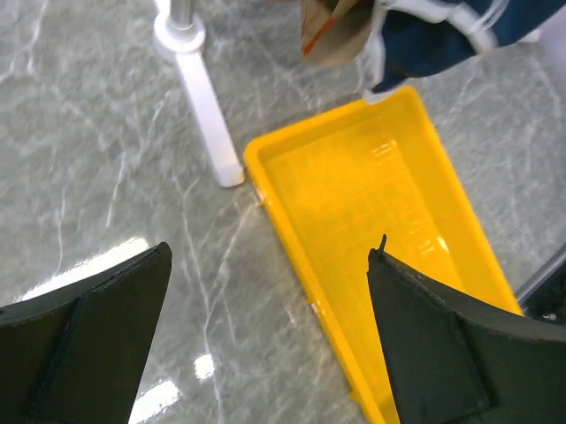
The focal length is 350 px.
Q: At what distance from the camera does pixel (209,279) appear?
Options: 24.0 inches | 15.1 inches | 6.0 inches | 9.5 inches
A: 15.1 inches
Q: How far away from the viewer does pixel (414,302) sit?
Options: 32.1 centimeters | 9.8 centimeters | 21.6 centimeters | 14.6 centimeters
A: 9.8 centimeters
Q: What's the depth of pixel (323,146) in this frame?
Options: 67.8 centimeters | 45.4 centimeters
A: 45.4 centimeters
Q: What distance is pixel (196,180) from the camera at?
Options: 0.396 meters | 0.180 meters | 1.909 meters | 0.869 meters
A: 0.396 meters
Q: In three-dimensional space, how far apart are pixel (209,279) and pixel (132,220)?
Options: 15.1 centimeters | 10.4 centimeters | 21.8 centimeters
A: 10.4 centimeters
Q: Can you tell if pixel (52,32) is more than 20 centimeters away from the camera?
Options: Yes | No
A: Yes
